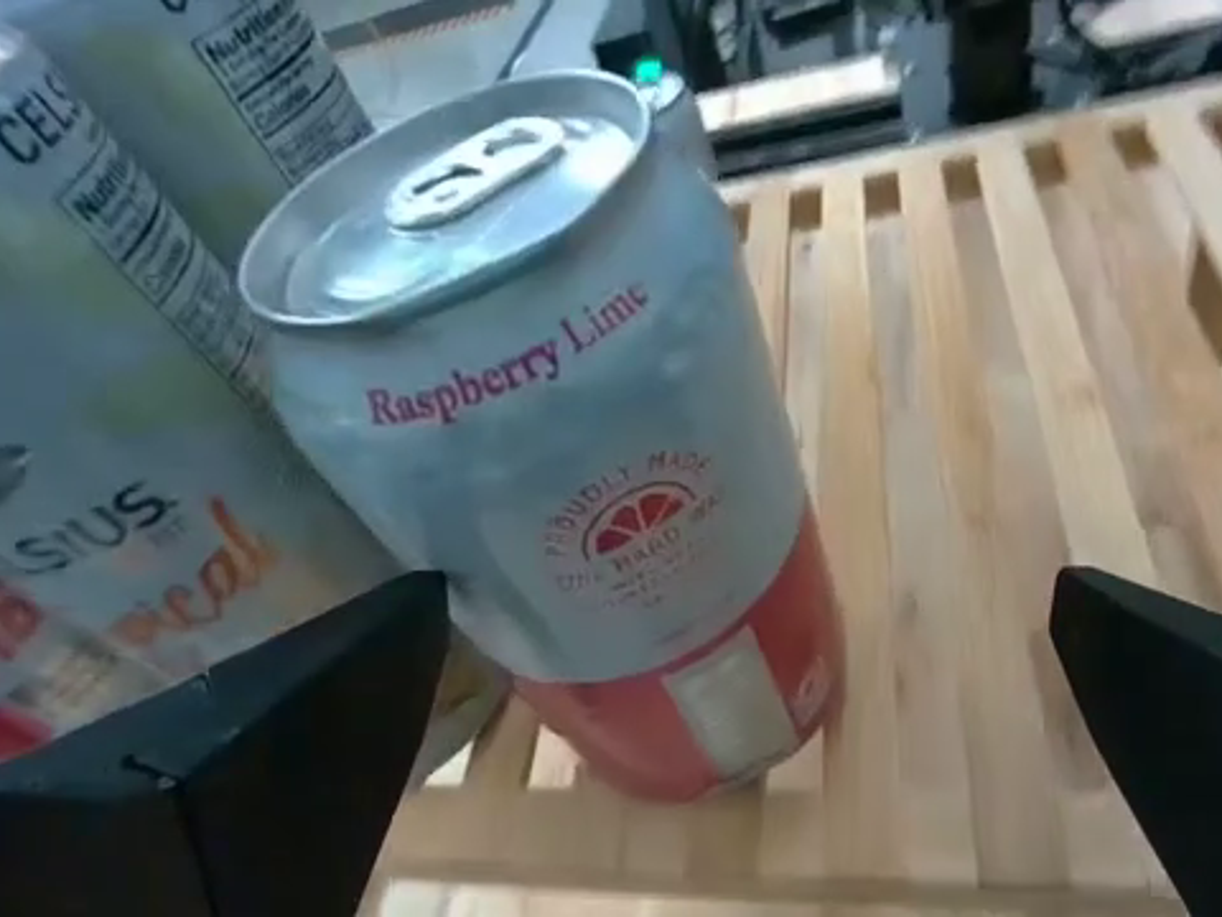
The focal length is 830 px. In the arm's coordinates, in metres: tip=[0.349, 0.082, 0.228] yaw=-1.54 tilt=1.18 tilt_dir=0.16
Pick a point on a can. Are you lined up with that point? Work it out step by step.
Can: at (579, 434)
Spot straight below the gripper: (851, 819)
Error right in the image ≈ -0.012 m
Error up in the image ≈ 0.004 m
Image right, in the arm's axes = (cos(yaw), sin(yaw)) = (cos(-1.54), sin(-1.54)) = (0.031, -1.000)
Image up, in the arm's axes = (-sin(yaw), cos(yaw)) = (1.000, 0.031)
Move = error right · image right + error up · image up = -0.012 · (0.031, -1.000) + 0.004 · (1.000, 0.031) = (0.004, 0.012) m
New position = tip + move = (0.349, 0.082) + (0.004, 0.012) = (0.353, 0.094) m
Length of the move = √(0.004² + 0.012²) = 0.013 m
Lined up (within 0.02 m)? 0.013 < 0.02, so yes
